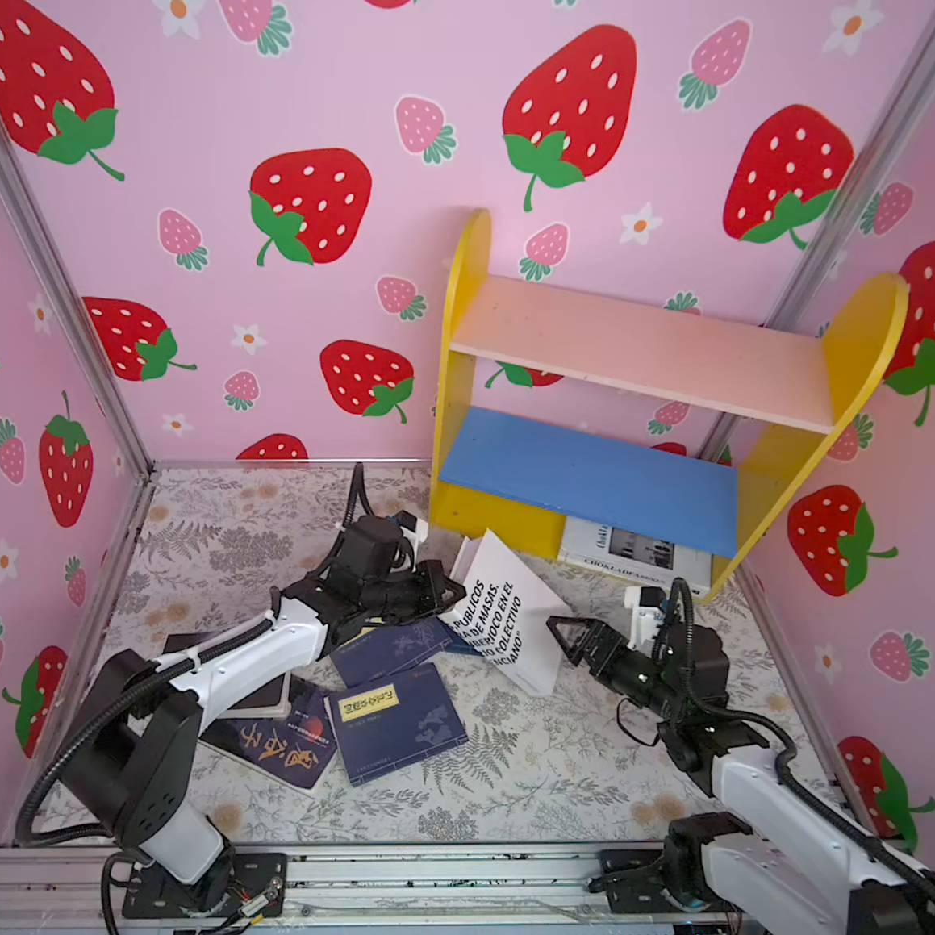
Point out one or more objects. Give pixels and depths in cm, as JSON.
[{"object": "yellow pink blue bookshelf", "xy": [510, 476], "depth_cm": 103.8}, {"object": "dark book orange calligraphy", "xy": [302, 745], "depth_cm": 85.7}]
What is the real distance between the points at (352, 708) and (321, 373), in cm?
61.5
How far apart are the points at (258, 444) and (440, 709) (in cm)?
68.3
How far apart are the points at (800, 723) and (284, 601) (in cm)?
81.6
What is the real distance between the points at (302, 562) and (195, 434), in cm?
37.8
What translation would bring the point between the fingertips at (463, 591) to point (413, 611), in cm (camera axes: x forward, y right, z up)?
-8.0, -7.3, -1.5
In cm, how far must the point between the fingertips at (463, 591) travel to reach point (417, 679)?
18.6
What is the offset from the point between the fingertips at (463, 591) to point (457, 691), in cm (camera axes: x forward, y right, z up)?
9.2, 0.1, -16.8
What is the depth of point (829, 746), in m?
0.919
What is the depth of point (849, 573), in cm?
87.7
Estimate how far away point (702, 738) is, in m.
0.629
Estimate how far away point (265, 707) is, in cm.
85.8
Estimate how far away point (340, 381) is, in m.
1.137
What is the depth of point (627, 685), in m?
0.742
